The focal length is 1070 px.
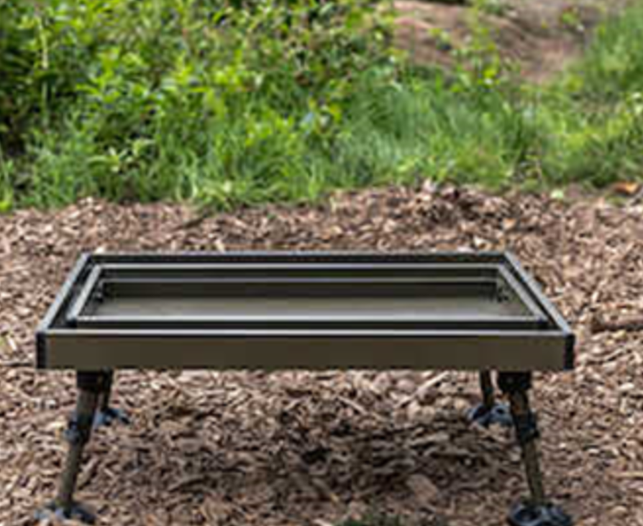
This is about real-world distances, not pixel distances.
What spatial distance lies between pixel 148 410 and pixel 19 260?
121cm

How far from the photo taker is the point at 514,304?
2700 mm

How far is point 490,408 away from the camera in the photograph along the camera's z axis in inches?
118

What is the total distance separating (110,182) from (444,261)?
6.92ft

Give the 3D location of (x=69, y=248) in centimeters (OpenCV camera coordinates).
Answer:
(-98, -5, 412)

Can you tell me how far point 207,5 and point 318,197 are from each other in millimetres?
1389

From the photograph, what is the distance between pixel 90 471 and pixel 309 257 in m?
0.79

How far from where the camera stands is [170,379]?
10.9 feet

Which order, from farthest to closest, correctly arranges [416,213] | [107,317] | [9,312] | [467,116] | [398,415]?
1. [467,116]
2. [416,213]
3. [9,312]
4. [398,415]
5. [107,317]

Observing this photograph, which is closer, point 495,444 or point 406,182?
point 495,444

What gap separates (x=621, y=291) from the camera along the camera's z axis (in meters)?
3.94

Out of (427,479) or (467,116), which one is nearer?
(427,479)

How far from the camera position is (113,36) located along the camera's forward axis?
16.1ft

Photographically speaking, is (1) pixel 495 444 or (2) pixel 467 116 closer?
(1) pixel 495 444

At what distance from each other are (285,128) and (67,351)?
2.42 meters

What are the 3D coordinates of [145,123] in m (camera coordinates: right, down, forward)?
(-0.80, -0.64, 4.84)

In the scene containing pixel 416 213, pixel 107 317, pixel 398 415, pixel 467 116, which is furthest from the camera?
pixel 467 116

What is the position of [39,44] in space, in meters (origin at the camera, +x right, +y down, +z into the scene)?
(-1.28, -0.99, 4.80)

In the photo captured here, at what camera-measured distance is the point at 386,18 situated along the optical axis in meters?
5.52

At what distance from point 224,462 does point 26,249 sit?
1.66 meters

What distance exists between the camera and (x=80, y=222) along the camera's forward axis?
4304 millimetres

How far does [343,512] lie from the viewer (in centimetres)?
260

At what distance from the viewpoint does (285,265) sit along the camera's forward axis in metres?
2.84
